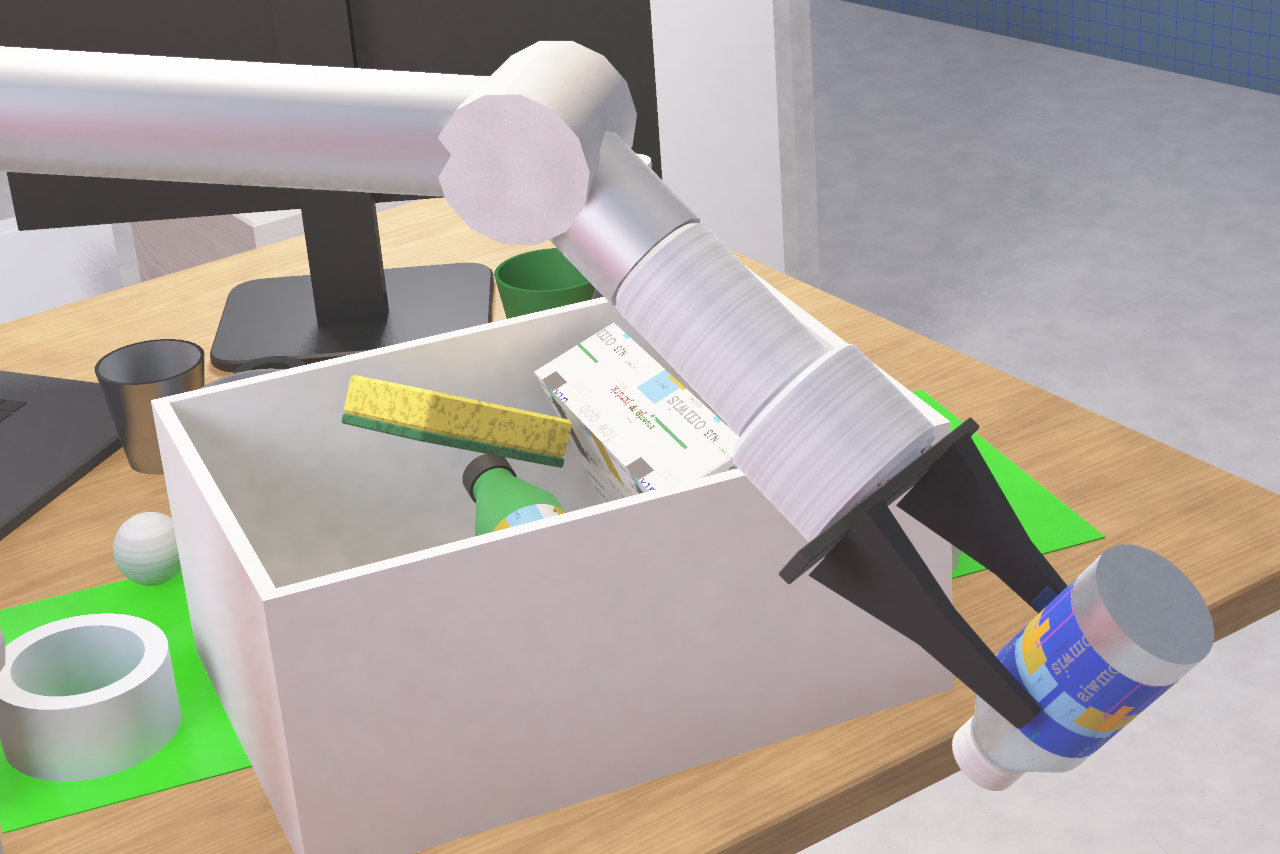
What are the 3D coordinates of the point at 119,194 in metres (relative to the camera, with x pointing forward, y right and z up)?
(1.788, -0.407, 0.182)

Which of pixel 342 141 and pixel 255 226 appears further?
pixel 255 226

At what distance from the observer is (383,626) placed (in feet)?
3.738

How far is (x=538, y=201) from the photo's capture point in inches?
35.45

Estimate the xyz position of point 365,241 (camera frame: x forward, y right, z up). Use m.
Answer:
(1.784, -0.214, 0.145)

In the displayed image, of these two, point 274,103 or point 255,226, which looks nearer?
point 274,103

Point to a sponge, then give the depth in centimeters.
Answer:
(456, 421), 126.1 centimeters

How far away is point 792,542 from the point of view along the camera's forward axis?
121.9cm

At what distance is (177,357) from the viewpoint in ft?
5.400

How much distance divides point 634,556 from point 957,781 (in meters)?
1.677

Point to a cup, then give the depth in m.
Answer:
(143, 383), 1.580 m

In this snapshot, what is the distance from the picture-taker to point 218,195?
179.1cm

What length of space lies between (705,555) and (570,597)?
77 mm

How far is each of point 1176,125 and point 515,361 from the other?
12.043 ft

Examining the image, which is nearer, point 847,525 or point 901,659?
point 847,525

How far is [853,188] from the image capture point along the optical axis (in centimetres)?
461.3

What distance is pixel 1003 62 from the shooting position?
17.322ft

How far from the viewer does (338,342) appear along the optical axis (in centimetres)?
178.5

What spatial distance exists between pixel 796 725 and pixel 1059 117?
12.545ft
